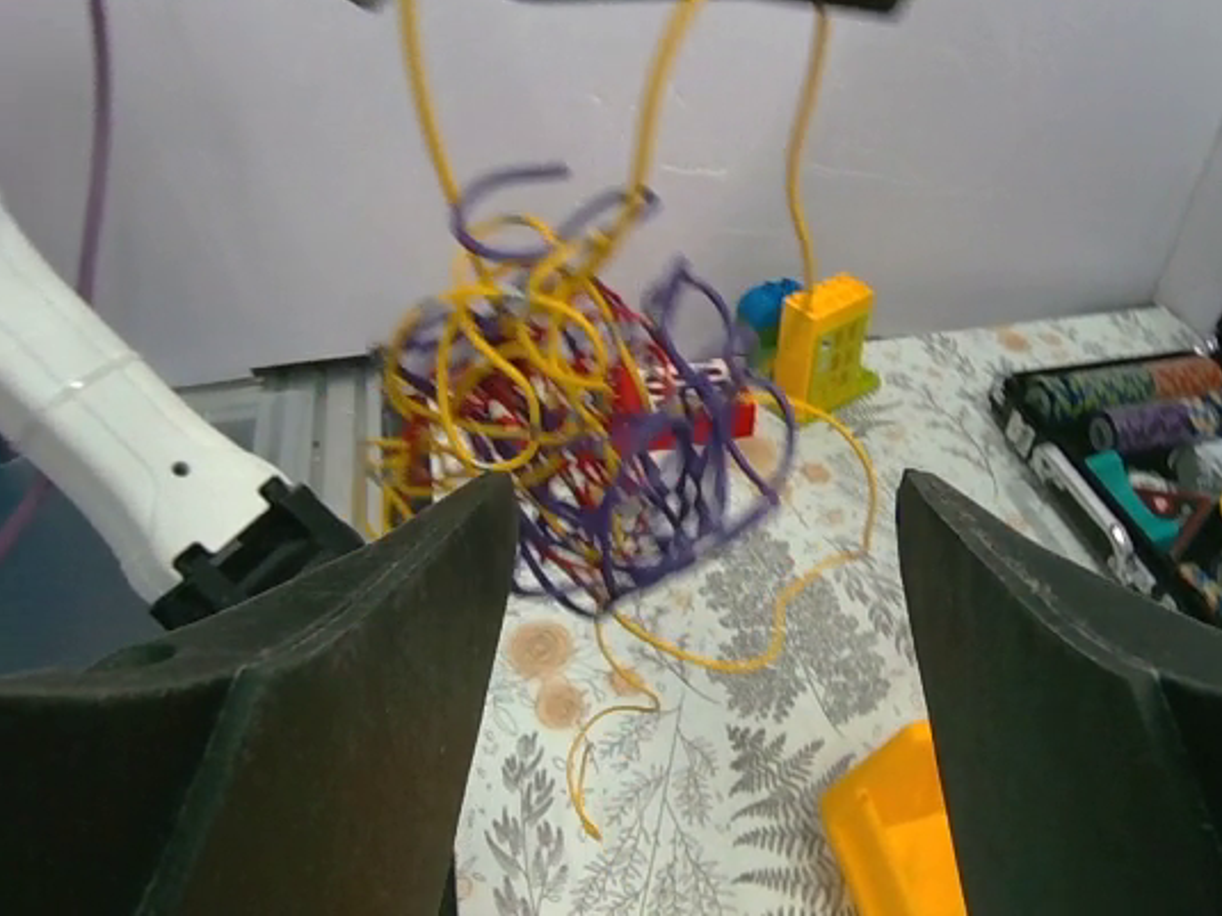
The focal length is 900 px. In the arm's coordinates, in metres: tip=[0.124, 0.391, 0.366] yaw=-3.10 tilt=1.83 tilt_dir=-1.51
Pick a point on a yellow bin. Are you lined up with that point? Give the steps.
Yellow bin: at (882, 812)
Spot straight below the gripper: below the image
Error right in the image ≈ 0.104 m
Error up in the image ≈ 0.127 m
Image right, in the arm's axes = (cos(yaw), sin(yaw)) = (cos(-3.10), sin(-3.10)) = (-0.999, -0.042)
Image up, in the arm's axes = (-sin(yaw), cos(yaw)) = (0.042, -0.999)
Move = error right · image right + error up · image up = 0.104 · (-0.999, -0.042) + 0.127 · (0.042, -0.999) = (-0.099, -0.131) m
Goal = tip + move = (0.124, 0.391) + (-0.099, -0.131) = (0.025, 0.260) m
Distance to move = √((-0.099)² + (-0.131)²) = 0.164 m
Lined up (within 0.02 m)? 0.164 ≥ 0.02, so no
